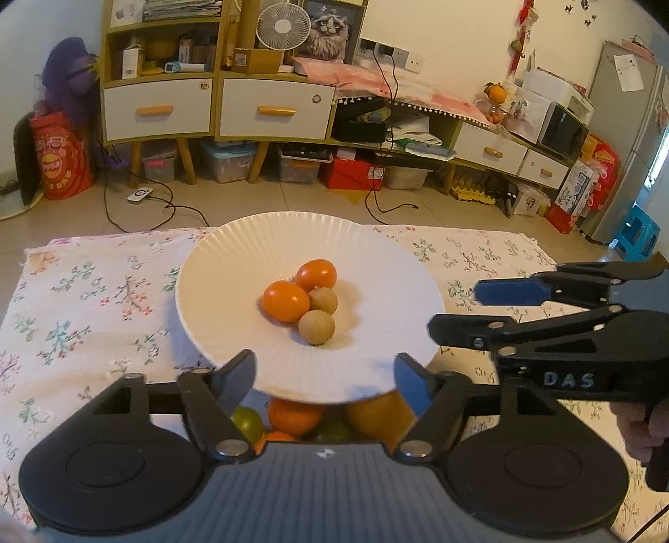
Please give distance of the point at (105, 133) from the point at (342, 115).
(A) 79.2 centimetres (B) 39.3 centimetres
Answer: A
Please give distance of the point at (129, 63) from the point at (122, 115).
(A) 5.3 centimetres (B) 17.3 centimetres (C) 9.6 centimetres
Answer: B
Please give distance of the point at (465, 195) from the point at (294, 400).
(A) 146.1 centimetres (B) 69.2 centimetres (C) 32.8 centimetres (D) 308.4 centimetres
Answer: A
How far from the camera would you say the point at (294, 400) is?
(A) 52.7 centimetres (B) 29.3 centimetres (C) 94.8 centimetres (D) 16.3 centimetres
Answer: D
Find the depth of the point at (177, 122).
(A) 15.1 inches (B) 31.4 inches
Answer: B
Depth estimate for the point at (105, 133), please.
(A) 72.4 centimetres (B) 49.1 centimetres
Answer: A
